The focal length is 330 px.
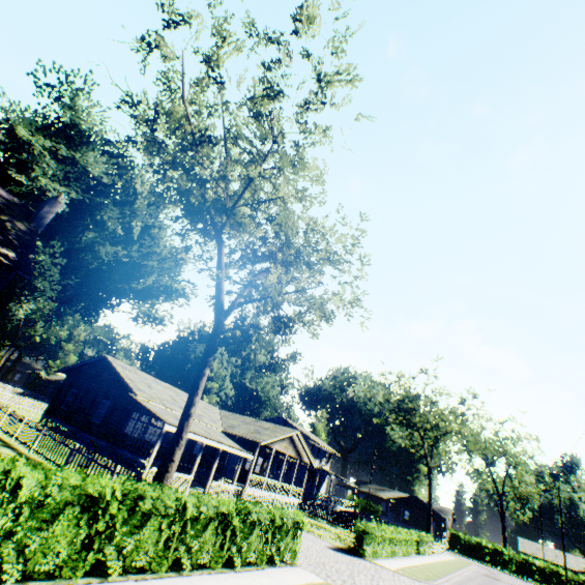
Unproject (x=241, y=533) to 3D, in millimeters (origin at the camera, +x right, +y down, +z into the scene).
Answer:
(-1728, 8059, 11339)

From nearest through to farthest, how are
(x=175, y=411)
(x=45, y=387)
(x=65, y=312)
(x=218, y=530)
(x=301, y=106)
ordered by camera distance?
(x=218, y=530), (x=301, y=106), (x=175, y=411), (x=65, y=312), (x=45, y=387)

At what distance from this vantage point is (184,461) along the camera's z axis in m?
27.9

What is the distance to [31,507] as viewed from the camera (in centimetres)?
612

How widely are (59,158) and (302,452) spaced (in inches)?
1772

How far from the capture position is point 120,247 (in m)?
43.6

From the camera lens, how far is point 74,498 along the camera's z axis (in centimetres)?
675

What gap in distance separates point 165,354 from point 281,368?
80.4 ft

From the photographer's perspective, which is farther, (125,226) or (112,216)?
(125,226)

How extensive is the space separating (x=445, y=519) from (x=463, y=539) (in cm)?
1289

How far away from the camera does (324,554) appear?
18.5 meters

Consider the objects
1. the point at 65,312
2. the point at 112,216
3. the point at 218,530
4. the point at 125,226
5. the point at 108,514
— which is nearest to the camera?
the point at 108,514

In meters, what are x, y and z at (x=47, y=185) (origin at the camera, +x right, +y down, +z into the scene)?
(-26.60, -11.55, 34.37)

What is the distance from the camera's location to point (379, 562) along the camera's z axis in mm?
21470

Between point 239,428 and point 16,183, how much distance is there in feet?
108

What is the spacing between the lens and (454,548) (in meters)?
58.7

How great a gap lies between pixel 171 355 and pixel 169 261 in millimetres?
20154

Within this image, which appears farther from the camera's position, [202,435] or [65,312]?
[65,312]

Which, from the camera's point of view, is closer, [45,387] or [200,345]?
[200,345]

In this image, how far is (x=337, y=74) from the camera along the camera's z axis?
12.8 metres

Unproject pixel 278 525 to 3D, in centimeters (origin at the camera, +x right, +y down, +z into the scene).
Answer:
(-59, 886, 1295)

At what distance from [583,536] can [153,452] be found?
4231 inches

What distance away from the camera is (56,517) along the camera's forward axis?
21.2ft
